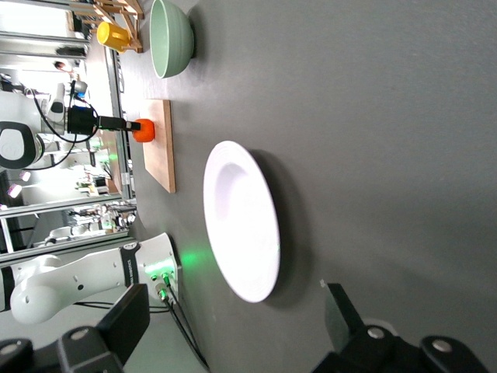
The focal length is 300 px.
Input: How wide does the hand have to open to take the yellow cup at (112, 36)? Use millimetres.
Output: 64 mm
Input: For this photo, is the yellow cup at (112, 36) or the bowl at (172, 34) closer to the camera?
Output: the bowl
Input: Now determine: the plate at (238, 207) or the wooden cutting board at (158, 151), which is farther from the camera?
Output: the wooden cutting board
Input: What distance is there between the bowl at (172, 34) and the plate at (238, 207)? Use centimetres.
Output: 30 cm
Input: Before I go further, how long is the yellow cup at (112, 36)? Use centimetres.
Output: 11 cm
